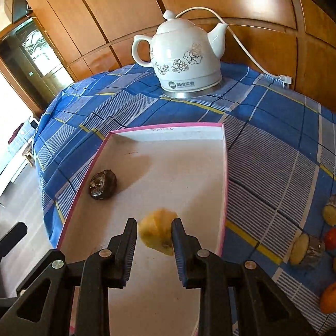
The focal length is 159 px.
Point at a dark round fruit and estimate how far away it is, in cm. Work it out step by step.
Location: (103, 184)
Opposite edges: (102, 170), (102, 200)
Span in pixels = 200 - 170 = 30 px
True span: about 4.1 cm
Depth = focal length * true span / span in pixels = 159 * 4.1 / 30 = 21.7 cm
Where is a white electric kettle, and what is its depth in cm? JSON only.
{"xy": [182, 51], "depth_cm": 21.2}
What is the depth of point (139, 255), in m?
0.161
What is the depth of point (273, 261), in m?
0.111
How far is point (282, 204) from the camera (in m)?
0.136
